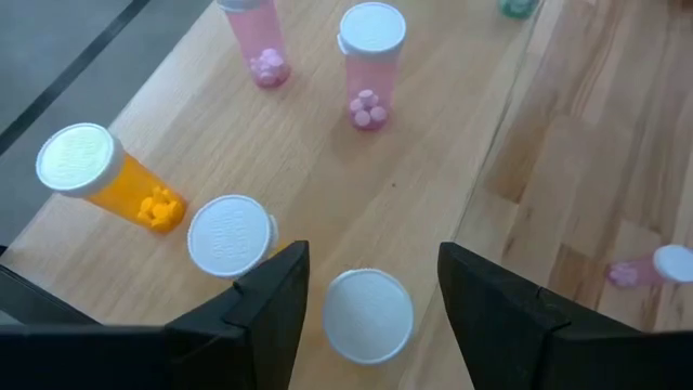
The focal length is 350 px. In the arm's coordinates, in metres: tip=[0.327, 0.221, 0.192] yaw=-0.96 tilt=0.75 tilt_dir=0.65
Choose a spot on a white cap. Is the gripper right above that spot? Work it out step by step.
White cap: pixel (369, 308)
Going straight down, the gripper lands at: (375, 288)
Error right in the picture ≈ -0.003 m
Error up in the picture ≈ -0.015 m
Picture right, in the arm's axes = (cos(yaw), sin(yaw)) = (cos(-0.96), sin(-0.96)) = (0.574, -0.819)
Picture up, in the arm's axes = (-sin(yaw), cos(yaw)) = (0.819, 0.574)
Move = error right × picture right + error up × picture up = -0.003 × (0.574, -0.819) + (-0.015) × (0.819, 0.574) = (-0.014, -0.006) m
New position = tip + move = (0.327, 0.221) + (-0.014, -0.006) = (0.313, 0.215) m
Distance to move = √((-0.014)² + (-0.006)²) = 0.015 m
Lined up (within 0.02 m)? 0.015 < 0.02, so yes
